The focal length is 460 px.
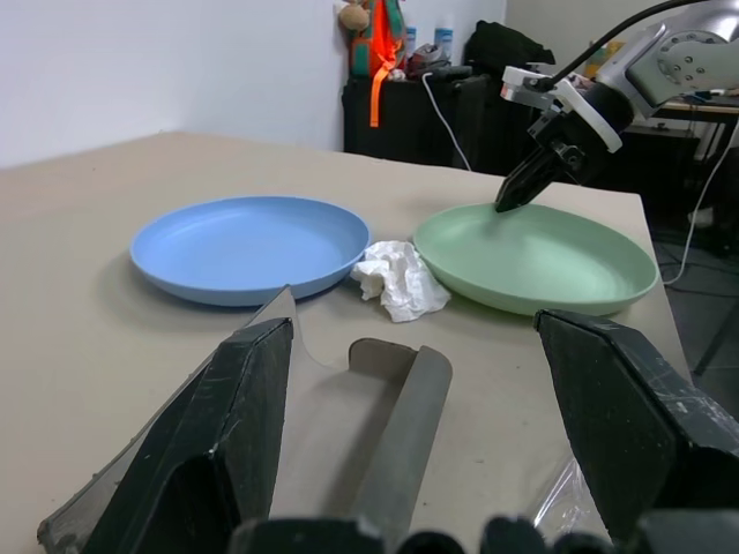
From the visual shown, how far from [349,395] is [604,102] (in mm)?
306

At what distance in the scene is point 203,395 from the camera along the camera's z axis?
0.220 feet

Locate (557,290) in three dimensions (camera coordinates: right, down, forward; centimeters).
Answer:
(14.4, 0.8, 34.6)

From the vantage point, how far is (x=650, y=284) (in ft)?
1.020

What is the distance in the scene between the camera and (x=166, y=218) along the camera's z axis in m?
0.381

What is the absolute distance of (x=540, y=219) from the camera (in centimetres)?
42.2

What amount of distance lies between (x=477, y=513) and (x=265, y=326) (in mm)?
140

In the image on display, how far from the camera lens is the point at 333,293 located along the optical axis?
33.1 centimetres

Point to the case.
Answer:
(387, 428)

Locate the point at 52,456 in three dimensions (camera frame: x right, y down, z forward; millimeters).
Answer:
(-136, 77, 194)

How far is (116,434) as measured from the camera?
0.206 m

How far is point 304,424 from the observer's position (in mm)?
213

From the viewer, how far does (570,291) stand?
342 millimetres

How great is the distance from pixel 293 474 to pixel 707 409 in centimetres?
15.8

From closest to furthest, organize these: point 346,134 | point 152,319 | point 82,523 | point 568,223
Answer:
point 82,523 < point 152,319 < point 568,223 < point 346,134

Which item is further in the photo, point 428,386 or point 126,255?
point 126,255

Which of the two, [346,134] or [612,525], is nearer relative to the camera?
[612,525]

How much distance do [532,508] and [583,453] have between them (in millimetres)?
126
